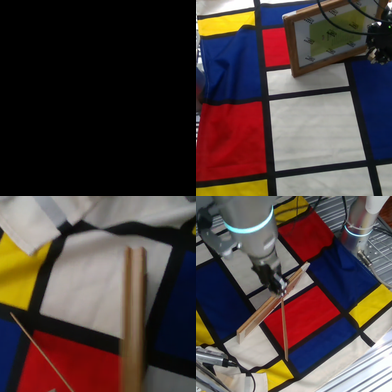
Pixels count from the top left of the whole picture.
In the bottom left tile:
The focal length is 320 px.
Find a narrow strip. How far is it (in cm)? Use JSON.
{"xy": [45, 356], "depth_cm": 50.8}
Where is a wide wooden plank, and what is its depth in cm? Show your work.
Location: (133, 334)
Edge pixels: (122, 335), (144, 336)
Span in the image = sqrt((144 - 122)^2 + (336 - 335)^2) = 22 px
True span: about 1.7 cm
Distance from the camera = focal length * true span / span in the image = 320 * 1.7 / 22 = 24.7 cm
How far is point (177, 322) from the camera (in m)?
0.502
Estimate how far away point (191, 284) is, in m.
0.497
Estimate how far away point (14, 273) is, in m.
0.498
